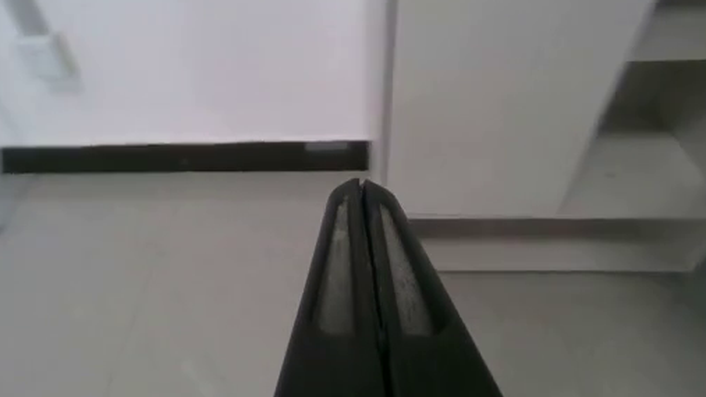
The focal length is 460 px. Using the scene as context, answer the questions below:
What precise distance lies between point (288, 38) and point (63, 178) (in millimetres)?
577

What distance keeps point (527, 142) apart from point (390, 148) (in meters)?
0.180

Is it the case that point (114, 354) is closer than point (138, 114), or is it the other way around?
point (114, 354)

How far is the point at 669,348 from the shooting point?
2.297 ft

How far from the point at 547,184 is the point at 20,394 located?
83.4 centimetres

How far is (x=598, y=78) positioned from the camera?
55.2 centimetres

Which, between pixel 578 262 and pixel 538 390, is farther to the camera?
pixel 578 262

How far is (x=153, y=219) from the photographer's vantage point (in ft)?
2.797

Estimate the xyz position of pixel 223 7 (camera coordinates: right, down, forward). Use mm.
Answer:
(-215, -313, 741)

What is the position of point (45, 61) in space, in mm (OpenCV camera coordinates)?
(-536, -238, 758)

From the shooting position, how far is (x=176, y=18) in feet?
2.457

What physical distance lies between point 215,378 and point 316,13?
1.954 feet

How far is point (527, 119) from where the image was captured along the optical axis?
1.933 ft

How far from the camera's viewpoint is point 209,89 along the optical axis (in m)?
0.832

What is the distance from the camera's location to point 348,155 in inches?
36.57

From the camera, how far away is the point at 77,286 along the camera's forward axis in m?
0.755

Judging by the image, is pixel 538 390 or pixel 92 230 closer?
pixel 538 390

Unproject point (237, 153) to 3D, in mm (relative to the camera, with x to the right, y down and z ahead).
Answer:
(-239, -91, 918)

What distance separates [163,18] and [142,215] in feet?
1.194

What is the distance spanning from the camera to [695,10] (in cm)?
65.2

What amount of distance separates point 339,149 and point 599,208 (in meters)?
0.467
